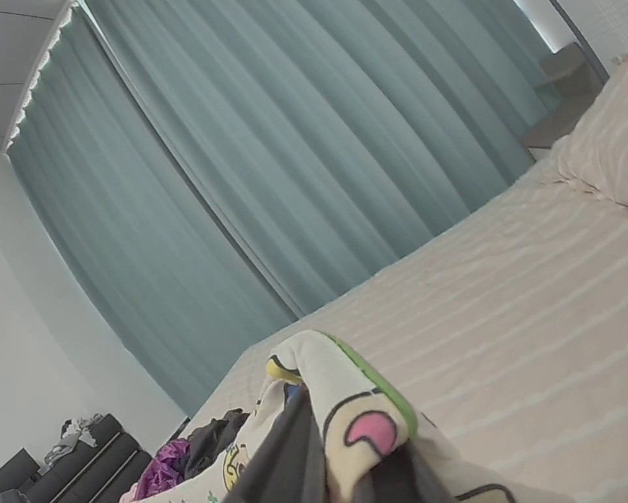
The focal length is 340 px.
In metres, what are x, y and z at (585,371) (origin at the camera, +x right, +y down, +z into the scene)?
(0.328, 0.157, 0.331)

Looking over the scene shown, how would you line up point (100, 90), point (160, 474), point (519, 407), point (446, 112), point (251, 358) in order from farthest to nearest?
point (100, 90)
point (251, 358)
point (446, 112)
point (160, 474)
point (519, 407)

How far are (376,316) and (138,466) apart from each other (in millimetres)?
2279

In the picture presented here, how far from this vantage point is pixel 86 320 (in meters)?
2.33

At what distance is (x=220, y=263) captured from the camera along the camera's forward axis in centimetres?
189.1

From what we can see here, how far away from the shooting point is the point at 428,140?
4.411 feet

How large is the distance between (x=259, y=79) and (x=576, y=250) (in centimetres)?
144.5

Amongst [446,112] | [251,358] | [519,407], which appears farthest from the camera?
[251,358]

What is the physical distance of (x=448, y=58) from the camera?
3.945 ft

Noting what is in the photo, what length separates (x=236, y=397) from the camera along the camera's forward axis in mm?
1164

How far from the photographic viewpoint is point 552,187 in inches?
29.97

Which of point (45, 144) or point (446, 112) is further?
point (45, 144)

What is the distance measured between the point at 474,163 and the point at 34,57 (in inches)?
116.55

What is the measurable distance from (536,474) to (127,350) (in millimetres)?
2852

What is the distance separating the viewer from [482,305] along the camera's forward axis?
0.63 metres

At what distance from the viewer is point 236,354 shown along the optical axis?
214.1 cm

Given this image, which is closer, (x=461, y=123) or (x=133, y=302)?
(x=461, y=123)

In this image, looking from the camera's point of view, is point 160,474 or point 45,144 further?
point 45,144

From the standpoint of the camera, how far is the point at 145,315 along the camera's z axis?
228.1cm

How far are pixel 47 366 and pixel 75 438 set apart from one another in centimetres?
63.0

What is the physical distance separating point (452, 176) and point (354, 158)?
0.45 m

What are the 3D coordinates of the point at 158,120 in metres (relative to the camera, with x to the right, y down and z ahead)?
(-0.867, -0.702, 1.662)

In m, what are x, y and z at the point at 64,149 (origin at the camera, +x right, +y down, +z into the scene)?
(-1.802, -0.672, 2.001)
